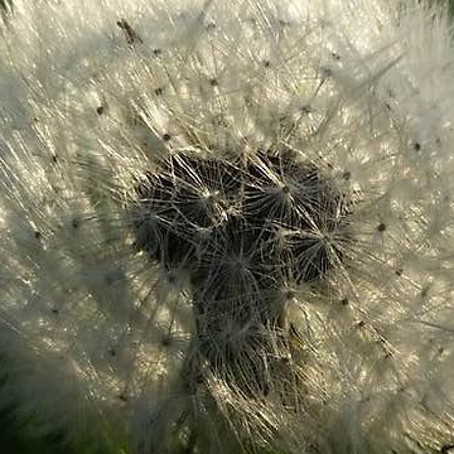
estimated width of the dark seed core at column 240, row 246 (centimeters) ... 1.5
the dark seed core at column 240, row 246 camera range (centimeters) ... 16.9
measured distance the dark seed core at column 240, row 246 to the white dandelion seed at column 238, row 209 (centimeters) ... 0.3
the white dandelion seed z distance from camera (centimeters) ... 16.8
